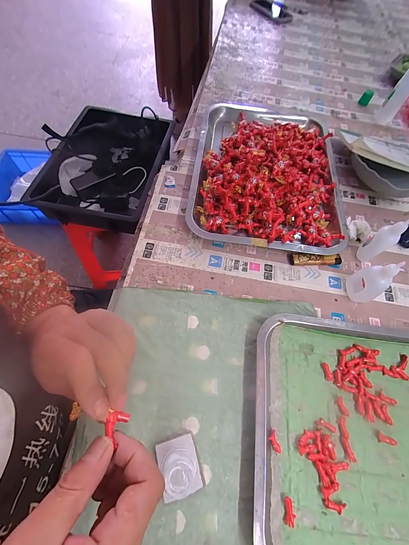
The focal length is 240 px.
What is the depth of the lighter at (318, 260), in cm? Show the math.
Edges: (289, 259), (341, 259)
Real size ~ 8.4 cm
Size in pixels = 341 - 289 = 52 px
Depth = focal length * real size / size in pixels = 240 * 8.4 / 52 = 38.8 cm
